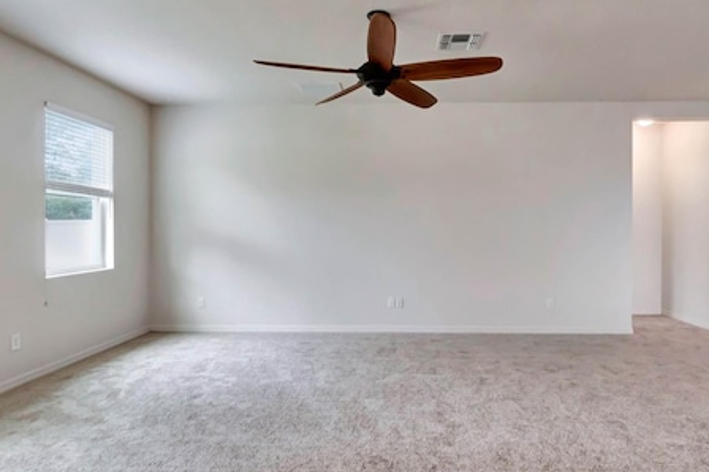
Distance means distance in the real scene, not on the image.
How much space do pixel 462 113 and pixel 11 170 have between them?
4.18 meters

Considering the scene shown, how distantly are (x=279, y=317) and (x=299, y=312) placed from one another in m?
0.25

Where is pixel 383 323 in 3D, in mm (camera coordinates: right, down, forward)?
(374, 1024, 4780)

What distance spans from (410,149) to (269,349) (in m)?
2.68

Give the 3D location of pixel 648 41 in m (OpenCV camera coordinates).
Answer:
(2.25, -1.48, 2.84)

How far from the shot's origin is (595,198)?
14.6ft

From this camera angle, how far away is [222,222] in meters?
4.98

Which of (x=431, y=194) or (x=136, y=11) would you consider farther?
(x=431, y=194)

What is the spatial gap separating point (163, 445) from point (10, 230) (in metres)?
2.15

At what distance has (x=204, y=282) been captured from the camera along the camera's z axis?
5.02 m

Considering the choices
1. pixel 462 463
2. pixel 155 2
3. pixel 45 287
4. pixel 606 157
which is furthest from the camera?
pixel 606 157

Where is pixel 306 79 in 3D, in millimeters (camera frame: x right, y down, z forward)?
(-442, -1514, 3931)

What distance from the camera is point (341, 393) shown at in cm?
308

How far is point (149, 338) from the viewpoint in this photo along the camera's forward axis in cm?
478

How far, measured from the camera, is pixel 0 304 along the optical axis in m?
3.29

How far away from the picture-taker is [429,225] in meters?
4.71

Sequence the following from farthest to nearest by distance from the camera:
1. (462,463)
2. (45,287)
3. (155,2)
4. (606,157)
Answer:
1. (606,157)
2. (45,287)
3. (155,2)
4. (462,463)

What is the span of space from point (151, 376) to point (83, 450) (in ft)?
3.73

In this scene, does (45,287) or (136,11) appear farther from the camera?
(45,287)

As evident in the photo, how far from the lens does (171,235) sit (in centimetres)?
506

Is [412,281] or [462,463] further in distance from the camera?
[412,281]

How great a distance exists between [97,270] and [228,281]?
1.28 meters

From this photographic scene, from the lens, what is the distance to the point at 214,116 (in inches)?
195
